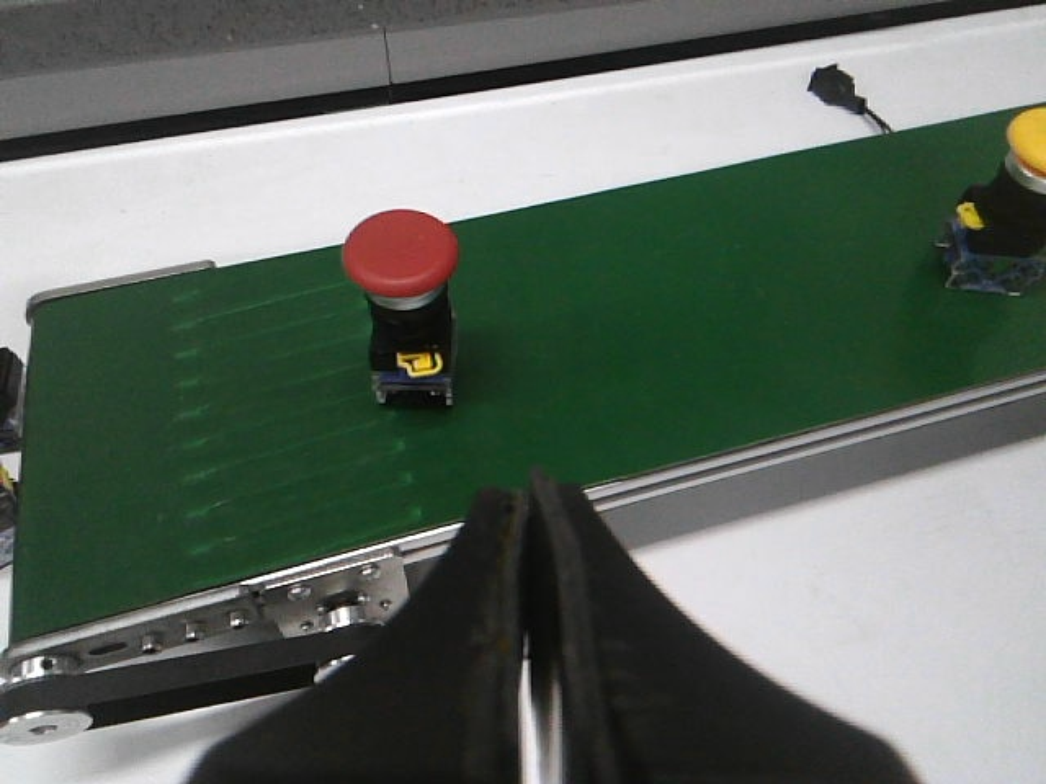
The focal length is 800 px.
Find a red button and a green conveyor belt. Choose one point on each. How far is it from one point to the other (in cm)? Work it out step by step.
Red button: pixel (401, 253), depth ≈ 25.6 cm
Green conveyor belt: pixel (656, 325), depth ≈ 34.1 cm
Gap across the image ≈ 9.7 cm
Depth gap = 34.1 − 25.6 = 8.5 cm
Straight-line distance = √(gap across the image² + depth gap²) = √(9.7² + 8.5²) = 12.9 cm
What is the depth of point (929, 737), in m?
0.312
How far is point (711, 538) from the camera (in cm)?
36.1
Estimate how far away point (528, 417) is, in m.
0.313
